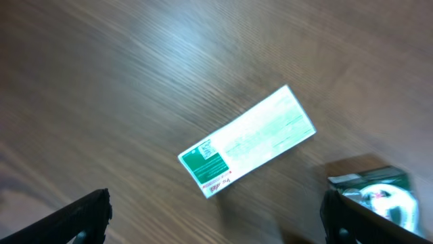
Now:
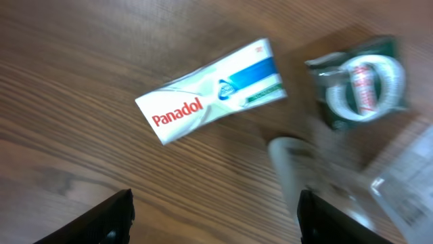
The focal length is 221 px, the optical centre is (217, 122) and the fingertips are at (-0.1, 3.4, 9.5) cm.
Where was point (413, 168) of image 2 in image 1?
out of view
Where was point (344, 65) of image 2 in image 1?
[364, 189]
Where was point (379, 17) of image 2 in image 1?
[390, 151]
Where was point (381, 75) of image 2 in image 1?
[398, 205]
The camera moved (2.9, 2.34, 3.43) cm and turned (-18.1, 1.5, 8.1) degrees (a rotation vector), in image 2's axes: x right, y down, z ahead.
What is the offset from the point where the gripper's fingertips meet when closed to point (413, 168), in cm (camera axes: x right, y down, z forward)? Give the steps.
In image 1: out of view, so can't triangulate
Depth by eye: about 22.0 cm
Right of the camera: about 19.8 cm
Down from the camera: about 4.6 cm
Offset = (right, down, depth) - fingertips = (19.8, 4.6, 22.0) - (-0.1, 3.4, 9.5) = (19.9, 1.2, 12.5) cm
Between the fingers? no
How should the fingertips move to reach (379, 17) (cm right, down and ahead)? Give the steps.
In image 1: (390, 151)
Lens distortion: small
Without the rotation = (390, 151) rotated by (18.1, -1.5, -8.1) degrees = (383, 56)
Parallax in y = 56 - 17 = 39 px
Pixels from centre = 56 - 122 = -66 px
Depth = (focal length * move down - pixels from centre * move ahead) / parallax = (221 * 2.34 - (-66) * 3.43) / 39 = (517.14 - (-226.38)) / 39 = 743.52 / 39 = 19.1 cm
Right of the camera: about 14.2 cm
Down from the camera: about -9.2 cm
Offset = (right, down, depth) - fingertips = (14.2, -9.2, 19.1) - (-0.1, 3.4, 9.5) = (14.3, -12.6, 9.6) cm
Between the fingers? no
